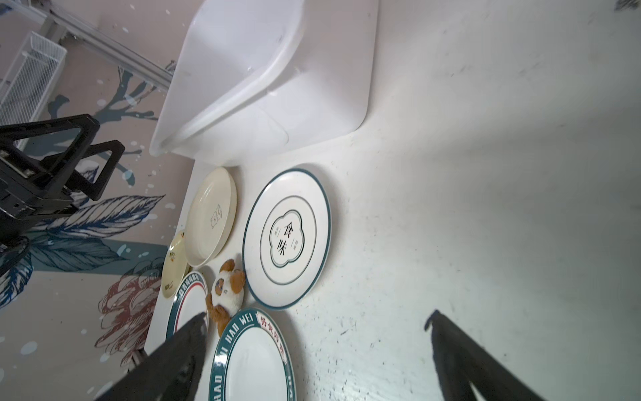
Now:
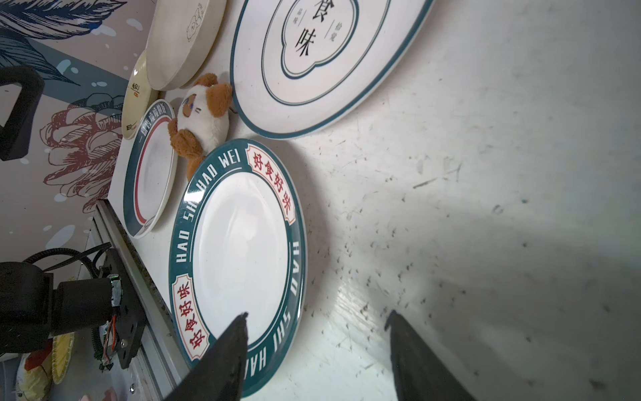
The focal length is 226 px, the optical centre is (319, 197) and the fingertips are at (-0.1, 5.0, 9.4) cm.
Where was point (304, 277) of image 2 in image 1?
[295, 399]
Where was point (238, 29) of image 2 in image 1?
[245, 235]
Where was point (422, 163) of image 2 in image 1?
[341, 321]
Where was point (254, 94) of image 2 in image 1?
[257, 275]
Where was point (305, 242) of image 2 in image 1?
[293, 375]
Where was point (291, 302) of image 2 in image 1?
out of view
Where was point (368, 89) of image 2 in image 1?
[315, 278]
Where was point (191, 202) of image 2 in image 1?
[222, 351]
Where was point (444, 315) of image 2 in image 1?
out of view
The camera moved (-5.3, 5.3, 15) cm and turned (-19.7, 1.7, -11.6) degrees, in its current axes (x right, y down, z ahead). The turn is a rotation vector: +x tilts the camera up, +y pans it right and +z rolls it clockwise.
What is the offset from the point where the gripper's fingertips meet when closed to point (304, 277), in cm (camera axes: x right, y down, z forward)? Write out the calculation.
In image 1: (295, 399)
Lens distortion: small
Corrected for the turn = (295, 399) rotated by (19.7, -1.7, 11.6) degrees = (268, 282)
Disparity in x = 268 - 304 = -36 px
Pixels from centre = 268 - 319 = -51 px
Depth = (focal length · move right - pixels from centre · move ahead) / disparity = (226 · (-5.3) - (-51) · 15) / (-36) = (-1197.8 - (-765)) / (-36) = -432.8 / (-36) = 12.0 cm
Right of the camera ≈ -0.8 cm
Down from the camera ≈ 4.0 cm
From the fingertips = (right, down, depth) - fingertips = (-0.8, 4.0, 12.0) - (-0.1, 5.0, 9.4) = (-0.7, -1.0, 2.6) cm
Between the fingers? no
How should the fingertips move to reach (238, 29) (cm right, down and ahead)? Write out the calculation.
In image 1: (245, 235)
Lens distortion: small, but non-square pixels can throw off triangulation
Estimated depth ≈ 21.2 cm
Right of the camera ≈ -7.6 cm
Down from the camera ≈ -14.8 cm
From the fingertips = (right, down, depth) - fingertips = (-7.6, -14.8, 21.2) - (-0.1, 5.0, 9.4) = (-7.5, -19.8, 11.8) cm
Between the fingers? no
